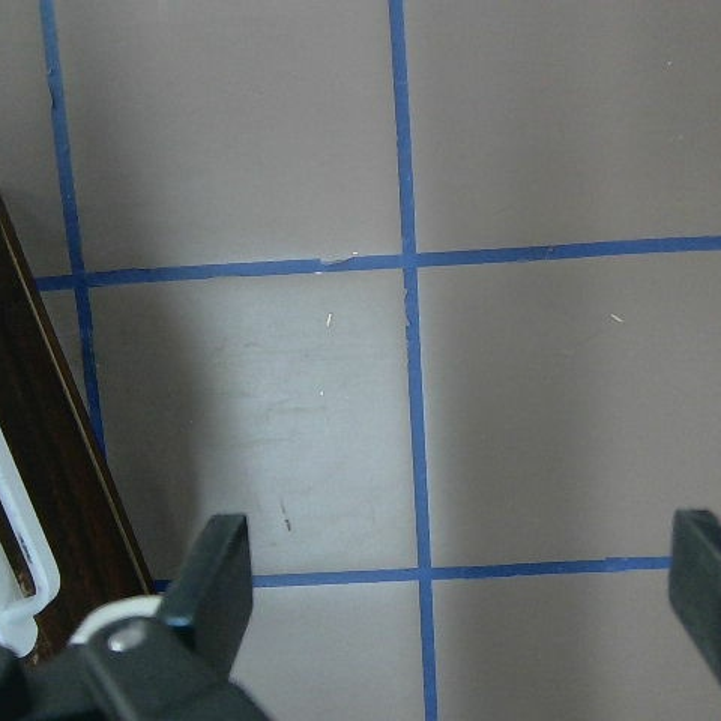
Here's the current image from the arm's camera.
The side-to-side move that centers the gripper on the handle is 228 mm to the left.
From the wrist cam's viewpoint, getting the tool on the handle means going down.
Depth-wise, along the approach, the handle lies in front of the fingers by 178 mm.
